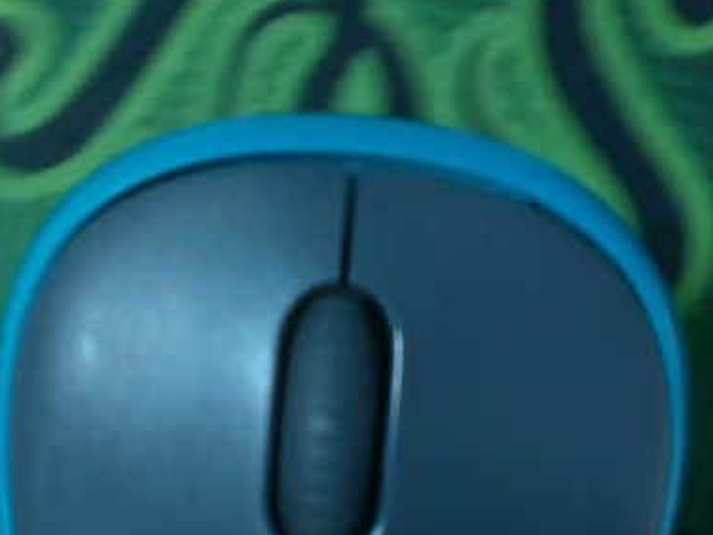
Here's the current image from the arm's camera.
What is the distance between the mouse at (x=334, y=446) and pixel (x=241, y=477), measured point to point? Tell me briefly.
I'd say 8 millimeters.
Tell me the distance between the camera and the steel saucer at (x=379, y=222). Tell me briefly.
I can't find the steel saucer in this picture.
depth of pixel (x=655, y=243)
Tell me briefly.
Pixel (x=655, y=243) sits about 190 millimeters away.
